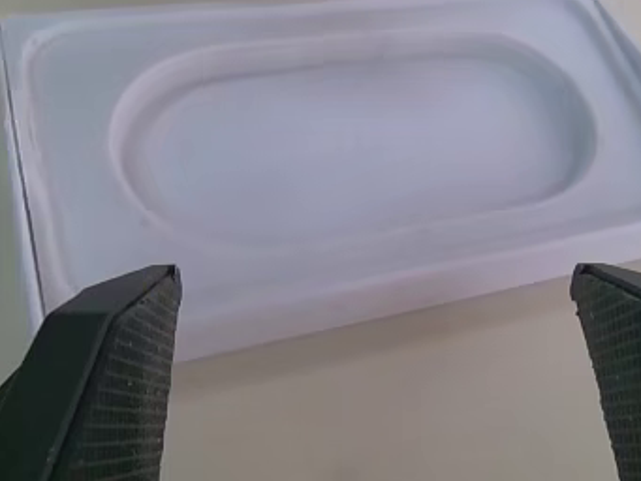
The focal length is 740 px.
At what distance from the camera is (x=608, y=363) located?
9.3 centimetres

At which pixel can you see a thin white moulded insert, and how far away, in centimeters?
(352, 156), 20.2 centimeters

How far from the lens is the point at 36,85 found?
186mm

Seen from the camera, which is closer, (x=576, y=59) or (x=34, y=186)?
(x=34, y=186)

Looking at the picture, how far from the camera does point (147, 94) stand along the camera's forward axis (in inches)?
7.69

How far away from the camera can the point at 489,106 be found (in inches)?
8.82

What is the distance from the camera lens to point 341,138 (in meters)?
0.206

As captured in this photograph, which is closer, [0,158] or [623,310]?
[623,310]

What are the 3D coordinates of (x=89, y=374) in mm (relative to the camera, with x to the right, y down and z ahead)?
(-21, 12, 68)

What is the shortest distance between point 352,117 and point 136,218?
0.239 ft

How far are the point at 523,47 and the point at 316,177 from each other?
0.284ft

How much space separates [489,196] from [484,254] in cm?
3.1

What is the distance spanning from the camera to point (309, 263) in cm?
16.8

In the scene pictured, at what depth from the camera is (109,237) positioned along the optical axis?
0.165m

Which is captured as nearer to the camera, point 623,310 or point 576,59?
point 623,310

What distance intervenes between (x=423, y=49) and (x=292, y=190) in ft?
0.234

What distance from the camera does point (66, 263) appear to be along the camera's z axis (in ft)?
0.522

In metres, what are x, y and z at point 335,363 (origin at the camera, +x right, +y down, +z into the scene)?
(0.003, 0.027, 0.162)
